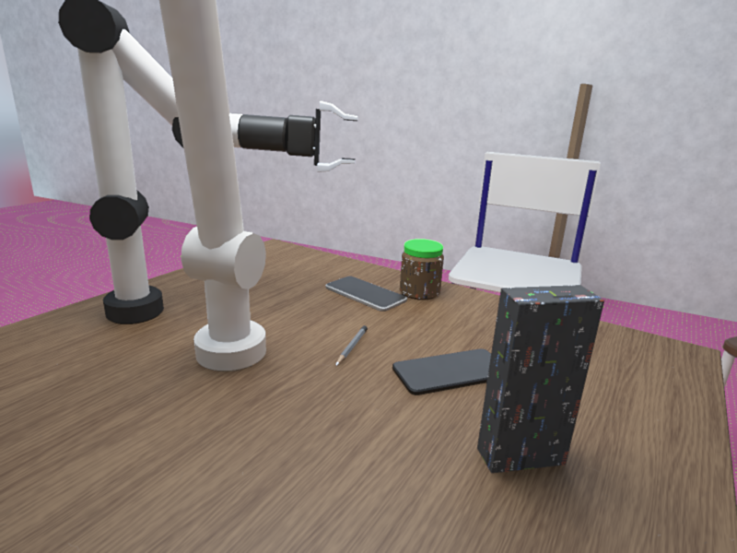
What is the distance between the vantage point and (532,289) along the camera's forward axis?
1.485 feet

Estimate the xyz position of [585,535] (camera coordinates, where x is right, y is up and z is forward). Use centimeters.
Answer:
(19.0, -22.7, 42.5)

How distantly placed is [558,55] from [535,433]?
99.51 inches

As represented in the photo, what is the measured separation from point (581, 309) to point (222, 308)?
1.395ft

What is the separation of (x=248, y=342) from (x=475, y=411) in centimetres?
30.5

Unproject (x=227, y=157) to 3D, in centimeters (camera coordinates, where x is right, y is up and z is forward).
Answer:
(-16.2, 13.7, 55.7)

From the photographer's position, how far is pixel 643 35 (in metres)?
2.329

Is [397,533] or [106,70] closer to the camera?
[397,533]

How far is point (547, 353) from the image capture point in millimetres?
447

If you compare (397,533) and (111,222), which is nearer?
(397,533)

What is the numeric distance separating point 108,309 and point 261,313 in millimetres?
230

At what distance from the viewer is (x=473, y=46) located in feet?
8.668

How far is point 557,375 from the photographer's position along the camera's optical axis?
45.9 centimetres

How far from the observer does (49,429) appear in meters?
0.525

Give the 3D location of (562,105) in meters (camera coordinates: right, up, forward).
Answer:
(1.023, 0.902, 2.561)

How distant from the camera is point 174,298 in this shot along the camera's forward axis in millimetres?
852

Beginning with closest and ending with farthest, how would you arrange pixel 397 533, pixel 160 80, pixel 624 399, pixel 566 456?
pixel 397 533
pixel 566 456
pixel 624 399
pixel 160 80

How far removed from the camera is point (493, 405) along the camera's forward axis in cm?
47.9

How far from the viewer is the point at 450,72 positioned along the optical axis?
2.731m

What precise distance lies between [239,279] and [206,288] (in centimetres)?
5.7

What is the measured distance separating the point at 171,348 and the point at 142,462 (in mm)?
229

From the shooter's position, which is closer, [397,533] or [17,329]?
[397,533]

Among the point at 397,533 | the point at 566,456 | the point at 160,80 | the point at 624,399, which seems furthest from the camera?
the point at 160,80
